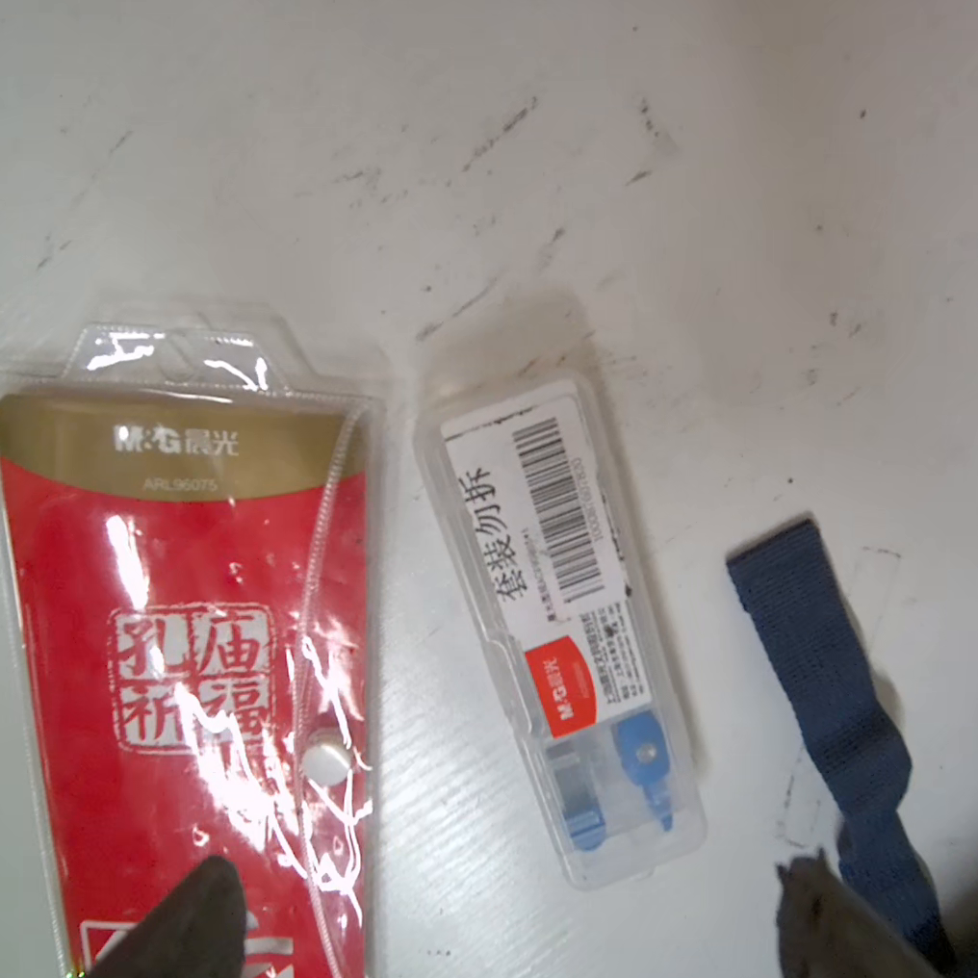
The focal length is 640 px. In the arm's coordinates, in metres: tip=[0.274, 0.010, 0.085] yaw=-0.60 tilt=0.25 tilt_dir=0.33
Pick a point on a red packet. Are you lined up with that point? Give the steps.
Red packet: at (181, 672)
Where the gripper would land: (462, 654)
Error right in the picture ≈ -0.068 m
Error up in the picture ≈ 0.003 m
Picture right, in the arm's axes = (cos(yaw), sin(yaw)) = (cos(-0.60), sin(-0.60)) = (0.825, -0.565)
Picture up, in the arm's axes = (-sin(yaw), cos(yaw)) = (0.565, 0.825)
Move = error right · picture right + error up · picture up = -0.068 · (0.825, -0.565) + 0.003 · (0.565, 0.825) = (-0.054, 0.041) m
Goal = tip + move = (0.274, 0.010) + (-0.054, 0.041) = (0.220, 0.051) m
Distance to move = √((-0.054)² + 0.041²) = 0.068 m
Lined up (within 0.02 m)? 0.068 ≥ 0.02, so no
